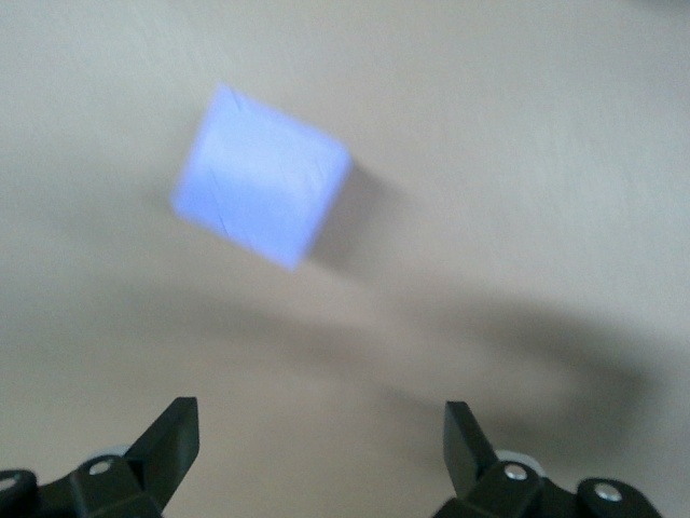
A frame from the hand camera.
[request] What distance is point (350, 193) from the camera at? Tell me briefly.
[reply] Depth: 241 millimeters.
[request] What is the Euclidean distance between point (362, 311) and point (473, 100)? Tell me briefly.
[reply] Roughly 135 millimeters.
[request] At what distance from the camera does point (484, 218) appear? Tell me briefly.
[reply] 240 millimeters or so.
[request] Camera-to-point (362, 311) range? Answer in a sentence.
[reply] It's 253 millimeters away.
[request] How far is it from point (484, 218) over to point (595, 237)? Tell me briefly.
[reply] 65 millimeters
